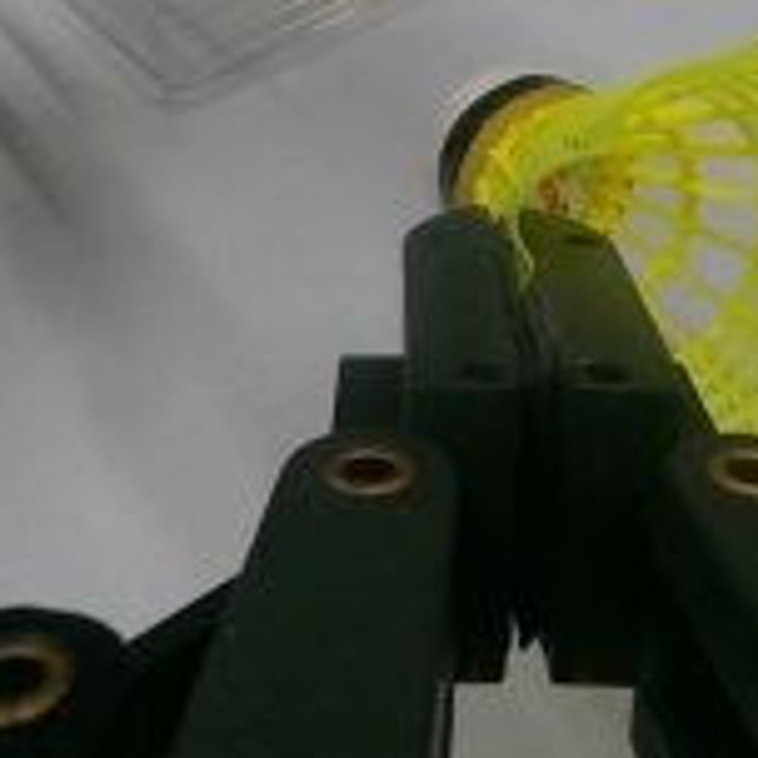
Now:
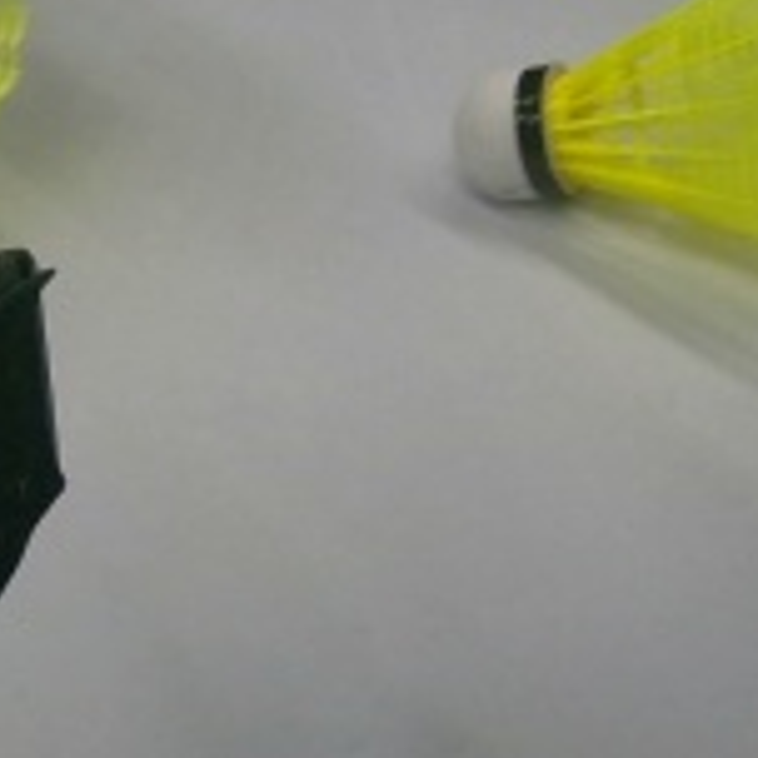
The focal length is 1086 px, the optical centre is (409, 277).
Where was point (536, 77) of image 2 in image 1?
out of view
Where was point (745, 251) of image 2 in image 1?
out of view
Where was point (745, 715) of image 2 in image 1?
out of view
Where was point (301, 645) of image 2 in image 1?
out of view
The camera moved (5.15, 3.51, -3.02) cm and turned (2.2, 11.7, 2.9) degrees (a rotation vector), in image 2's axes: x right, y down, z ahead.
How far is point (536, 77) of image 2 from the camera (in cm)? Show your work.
In image 1: out of view, so can't triangulate
Depth ~ 21.1 cm
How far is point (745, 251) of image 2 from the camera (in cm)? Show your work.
In image 1: out of view, so can't triangulate
Depth ~ 21.3 cm
